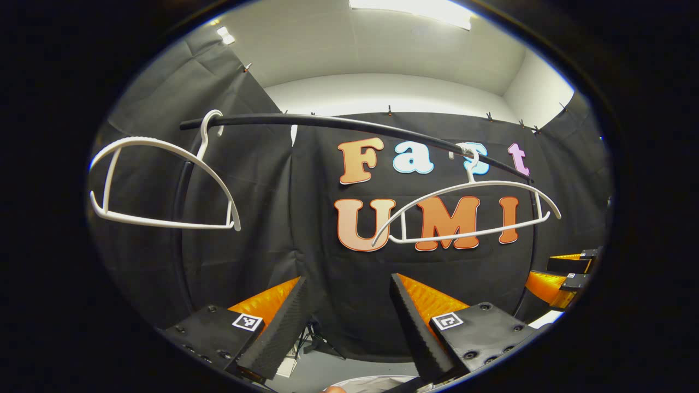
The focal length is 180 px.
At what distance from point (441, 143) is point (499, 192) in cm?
86.3

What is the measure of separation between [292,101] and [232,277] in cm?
226.0

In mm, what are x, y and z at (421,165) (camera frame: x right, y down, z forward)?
(413, -213, 931)

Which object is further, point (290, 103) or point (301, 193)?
point (290, 103)

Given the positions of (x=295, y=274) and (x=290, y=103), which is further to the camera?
(x=290, y=103)

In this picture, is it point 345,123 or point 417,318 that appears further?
point 345,123

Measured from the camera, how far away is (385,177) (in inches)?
37.91

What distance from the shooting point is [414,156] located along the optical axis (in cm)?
95.5

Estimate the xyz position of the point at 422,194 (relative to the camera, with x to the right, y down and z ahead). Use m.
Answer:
(0.391, -0.022, 0.879)

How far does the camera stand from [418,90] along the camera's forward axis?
166.6 centimetres

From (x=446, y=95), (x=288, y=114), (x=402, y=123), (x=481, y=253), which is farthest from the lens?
(x=446, y=95)

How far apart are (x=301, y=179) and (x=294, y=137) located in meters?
0.41

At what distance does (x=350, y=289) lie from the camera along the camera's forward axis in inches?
35.46

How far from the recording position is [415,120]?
1.02m

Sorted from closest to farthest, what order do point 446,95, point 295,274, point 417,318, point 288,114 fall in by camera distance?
point 417,318 → point 288,114 → point 295,274 → point 446,95

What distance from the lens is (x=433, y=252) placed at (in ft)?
2.64

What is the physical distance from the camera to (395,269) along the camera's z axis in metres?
0.84

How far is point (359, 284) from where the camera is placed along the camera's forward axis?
89.1 centimetres

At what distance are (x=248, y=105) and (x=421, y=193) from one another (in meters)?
1.05

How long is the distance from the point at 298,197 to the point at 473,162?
957 mm

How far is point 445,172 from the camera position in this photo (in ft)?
2.90

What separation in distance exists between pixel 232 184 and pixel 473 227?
118.8cm

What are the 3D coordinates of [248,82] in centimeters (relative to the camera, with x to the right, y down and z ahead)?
(-52.8, -68.8, 59.7)
